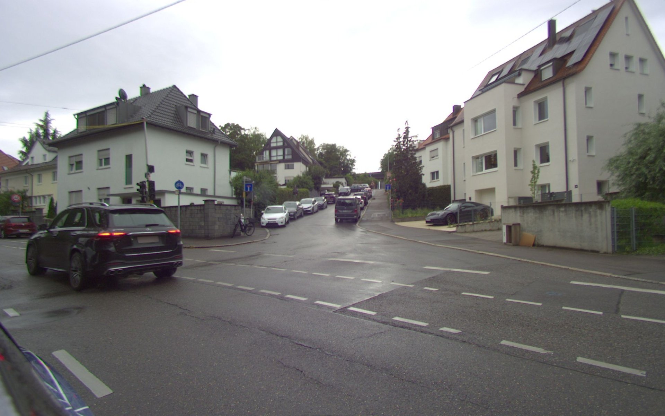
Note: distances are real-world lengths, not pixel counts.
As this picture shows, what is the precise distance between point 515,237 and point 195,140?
79.2 ft

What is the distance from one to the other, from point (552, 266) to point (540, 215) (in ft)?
16.3

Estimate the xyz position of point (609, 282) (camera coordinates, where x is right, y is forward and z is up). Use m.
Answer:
(5.21, 6.39, -1.36)

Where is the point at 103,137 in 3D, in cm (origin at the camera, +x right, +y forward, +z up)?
(-1748, 2694, 526)

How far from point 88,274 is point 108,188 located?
2329 cm

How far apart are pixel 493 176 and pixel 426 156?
70.5 feet

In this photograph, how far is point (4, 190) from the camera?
48396 millimetres

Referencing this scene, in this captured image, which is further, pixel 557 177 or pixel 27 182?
pixel 27 182

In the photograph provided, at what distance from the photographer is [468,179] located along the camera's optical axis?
28.7m

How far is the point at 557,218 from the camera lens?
38.4ft

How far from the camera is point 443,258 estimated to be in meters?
9.98

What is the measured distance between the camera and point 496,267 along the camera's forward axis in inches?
323

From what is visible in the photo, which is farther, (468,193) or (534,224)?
(468,193)

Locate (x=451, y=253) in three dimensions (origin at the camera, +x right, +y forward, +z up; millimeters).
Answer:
(3959, 11046, -1439)

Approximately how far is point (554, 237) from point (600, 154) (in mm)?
14208

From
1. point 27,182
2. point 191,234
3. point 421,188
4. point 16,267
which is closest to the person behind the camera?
point 191,234

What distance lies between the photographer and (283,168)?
69.0 m

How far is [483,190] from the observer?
2792cm

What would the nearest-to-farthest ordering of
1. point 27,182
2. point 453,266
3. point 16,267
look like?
point 453,266
point 16,267
point 27,182

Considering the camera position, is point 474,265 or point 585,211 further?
point 585,211

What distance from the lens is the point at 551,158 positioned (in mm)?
22948

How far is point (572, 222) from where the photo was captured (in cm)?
1123

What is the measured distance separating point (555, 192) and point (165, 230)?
24313 millimetres
